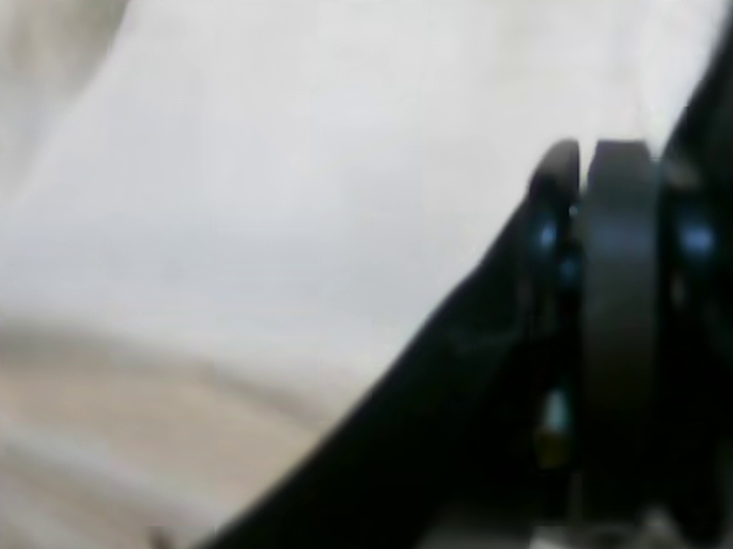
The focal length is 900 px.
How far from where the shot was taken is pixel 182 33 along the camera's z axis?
0.560ft

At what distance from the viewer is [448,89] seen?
15.5cm

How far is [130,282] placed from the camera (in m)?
0.171

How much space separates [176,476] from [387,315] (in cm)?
4.8

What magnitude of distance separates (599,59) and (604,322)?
70mm

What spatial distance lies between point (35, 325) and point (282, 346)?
44mm

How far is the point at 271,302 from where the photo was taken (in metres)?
0.163

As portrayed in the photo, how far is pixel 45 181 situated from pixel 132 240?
0.018m

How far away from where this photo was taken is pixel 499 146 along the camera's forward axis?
0.497ft

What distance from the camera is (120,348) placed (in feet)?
0.569

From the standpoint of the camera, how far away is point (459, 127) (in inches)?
6.07

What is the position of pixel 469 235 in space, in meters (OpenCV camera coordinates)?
(0.017, -0.006, 0.150)

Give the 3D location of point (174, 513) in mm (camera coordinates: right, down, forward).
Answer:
(-31, 42, 173)

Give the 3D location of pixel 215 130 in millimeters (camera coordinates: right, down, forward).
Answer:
(-23, -24, 165)

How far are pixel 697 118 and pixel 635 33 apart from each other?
0.67 inches

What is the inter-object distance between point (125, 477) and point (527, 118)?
9.4cm

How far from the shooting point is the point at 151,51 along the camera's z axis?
17.1 cm

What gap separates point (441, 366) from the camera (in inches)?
3.22
